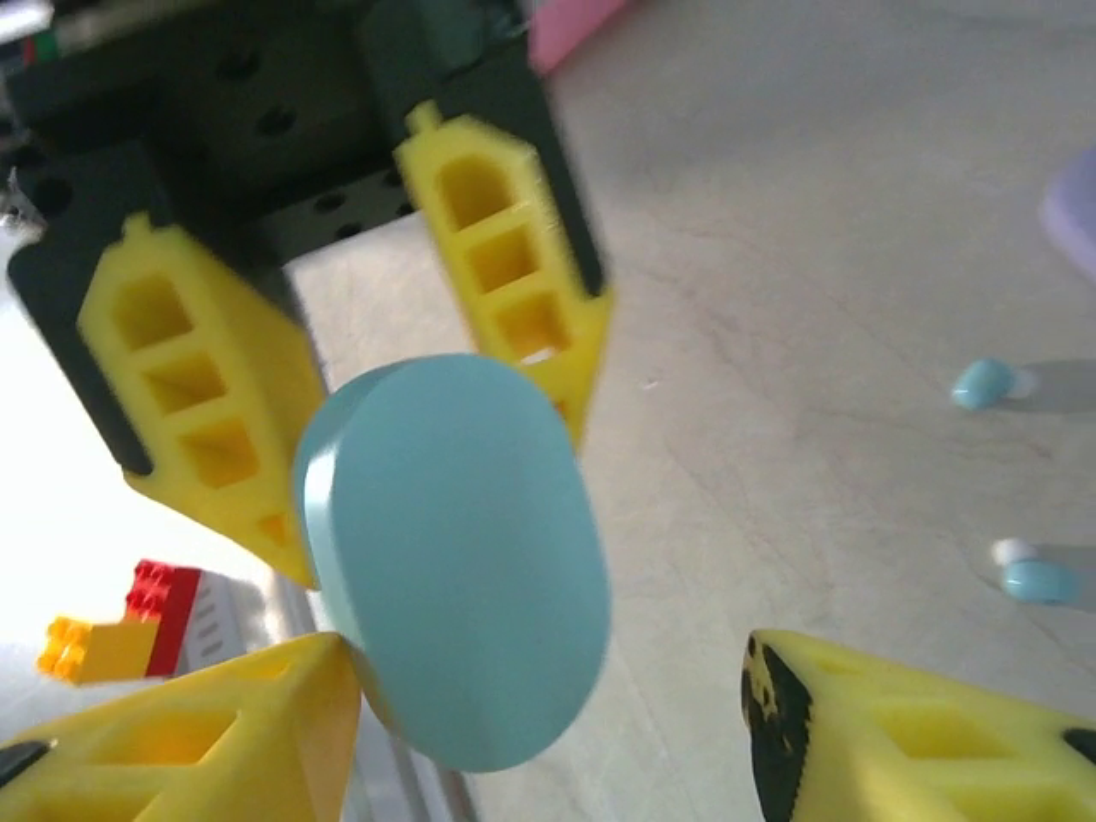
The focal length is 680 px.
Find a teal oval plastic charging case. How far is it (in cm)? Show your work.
Position in the image: (447, 518)
Edge pixels: (402, 364), (516, 762)
Size in pixels = √((516 − 402)² + (762 − 364)²) = 414 px
Actual size ≈ 5.7 cm
Distance from the camera = focal length × actual size ÷ size in pixels = 680 × 5.7 ÷ 414 = 9.4 cm
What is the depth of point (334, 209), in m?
0.14
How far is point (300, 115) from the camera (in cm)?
11.6
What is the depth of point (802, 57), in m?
0.34
